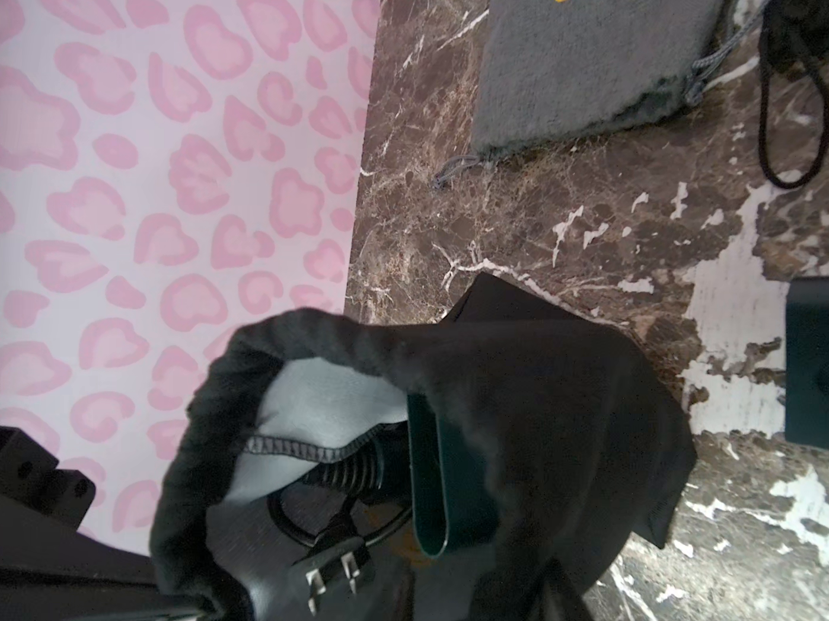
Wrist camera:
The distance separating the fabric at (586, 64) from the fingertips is 31 cm.
